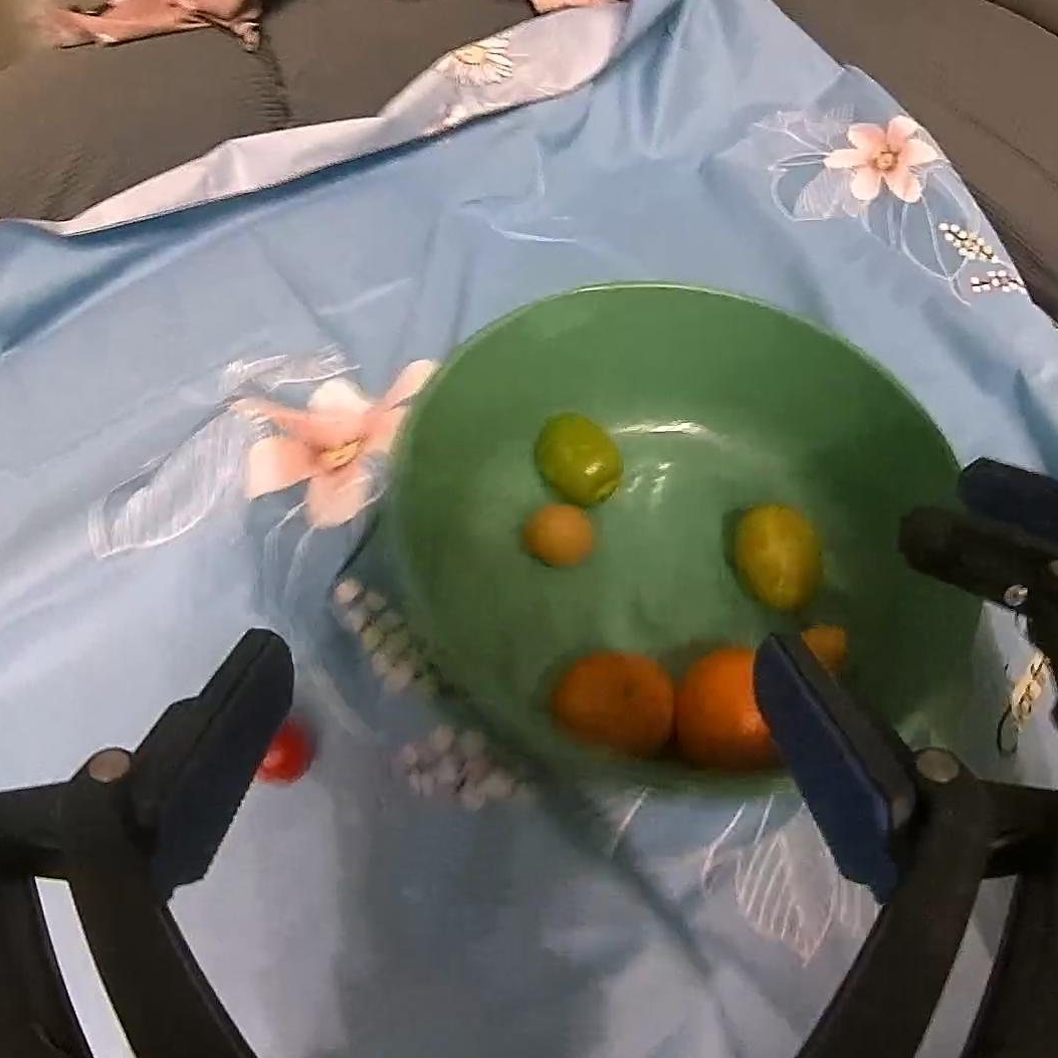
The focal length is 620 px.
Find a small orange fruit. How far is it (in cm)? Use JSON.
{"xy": [557, 534], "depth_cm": 24.7}
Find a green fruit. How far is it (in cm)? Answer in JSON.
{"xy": [577, 458], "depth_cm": 26.1}
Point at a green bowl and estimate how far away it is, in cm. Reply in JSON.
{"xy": [881, 416], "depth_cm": 22.9}
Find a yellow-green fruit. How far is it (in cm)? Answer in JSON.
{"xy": [778, 557], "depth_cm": 22.5}
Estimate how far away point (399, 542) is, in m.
0.173
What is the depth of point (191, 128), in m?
0.398
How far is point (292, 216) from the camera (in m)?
0.437
